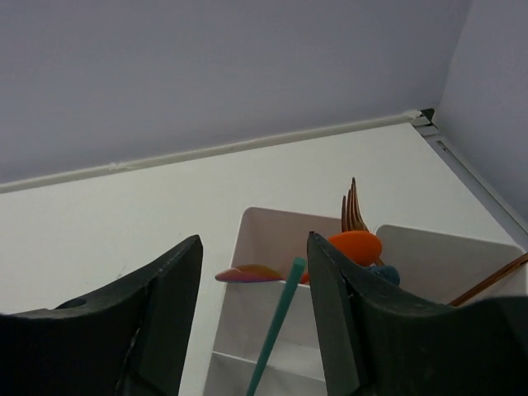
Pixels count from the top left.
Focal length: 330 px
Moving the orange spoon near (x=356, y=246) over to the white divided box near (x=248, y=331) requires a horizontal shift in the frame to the left.
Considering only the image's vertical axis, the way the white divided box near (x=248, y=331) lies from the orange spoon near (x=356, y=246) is down.
